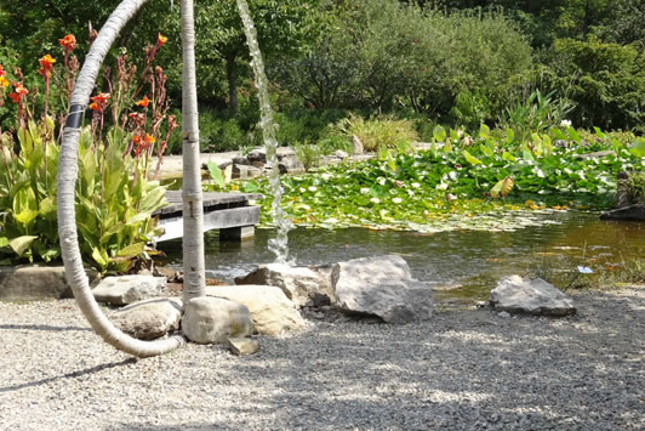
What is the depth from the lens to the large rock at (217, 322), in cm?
374.2
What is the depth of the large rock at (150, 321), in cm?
374.2
